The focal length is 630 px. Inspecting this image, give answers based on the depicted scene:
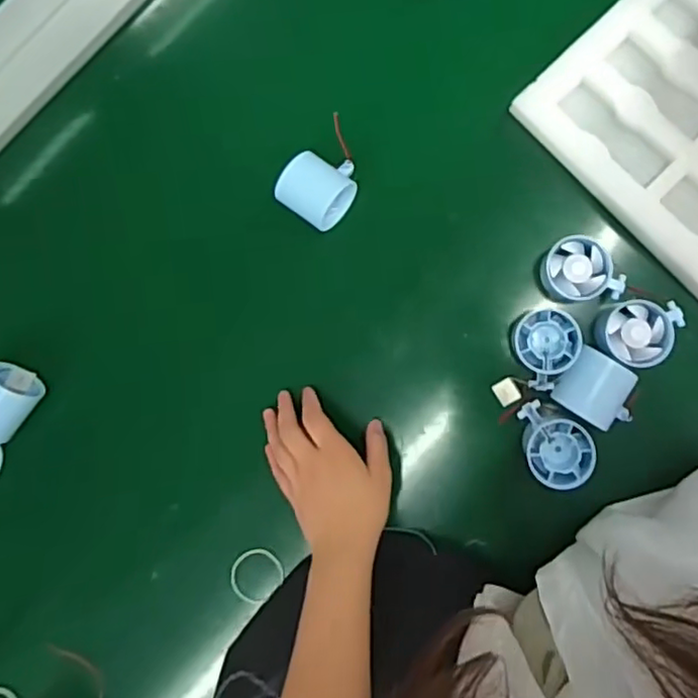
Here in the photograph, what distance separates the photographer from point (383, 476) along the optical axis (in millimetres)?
539

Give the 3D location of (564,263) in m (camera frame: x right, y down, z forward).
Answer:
(0.185, -0.075, 0.509)

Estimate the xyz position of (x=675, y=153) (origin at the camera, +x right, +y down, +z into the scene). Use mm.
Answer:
(287, -172, 500)

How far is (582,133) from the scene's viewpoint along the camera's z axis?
1.691 feet

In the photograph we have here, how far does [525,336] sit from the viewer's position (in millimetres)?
519

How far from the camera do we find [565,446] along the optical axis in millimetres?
525

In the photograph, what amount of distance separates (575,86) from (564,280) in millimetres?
179

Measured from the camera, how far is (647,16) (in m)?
0.498

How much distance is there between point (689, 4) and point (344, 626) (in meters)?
0.587

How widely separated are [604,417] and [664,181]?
21.1 centimetres

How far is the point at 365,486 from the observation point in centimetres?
52.9

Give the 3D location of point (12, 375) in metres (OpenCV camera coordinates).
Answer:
(-0.302, 0.015, 0.642)

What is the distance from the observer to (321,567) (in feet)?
1.698

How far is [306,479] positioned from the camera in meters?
0.548

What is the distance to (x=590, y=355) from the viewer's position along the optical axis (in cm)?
50.9
